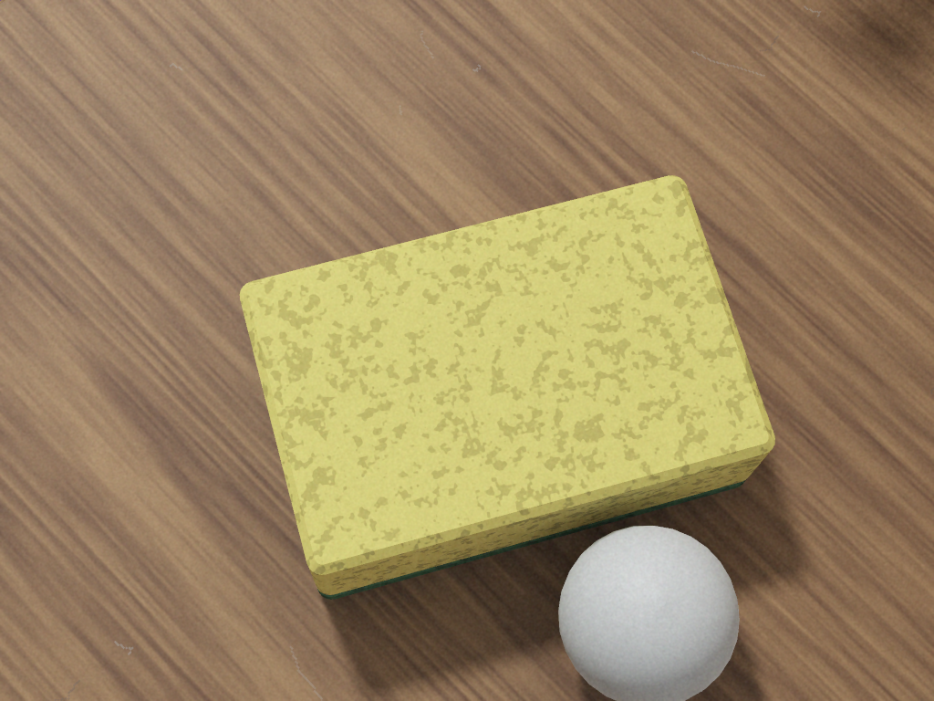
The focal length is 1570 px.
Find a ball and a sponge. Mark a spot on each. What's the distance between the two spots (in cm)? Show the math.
Ball: at (648, 615), depth: about 35.4 cm
Sponge: at (503, 384), depth: about 37.3 cm
Difference in the image plane: about 6.1 cm
Depth difference = 37.3 - 35.4 = 1.9 cm
Straight-line distance = sqrt(difference in the image plane^2 + depth difference^2) = sqrt(6.1^2 + 1.9^2) = 6.4 cm
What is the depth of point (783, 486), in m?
0.407
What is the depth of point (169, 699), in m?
0.387
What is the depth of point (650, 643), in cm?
35.3
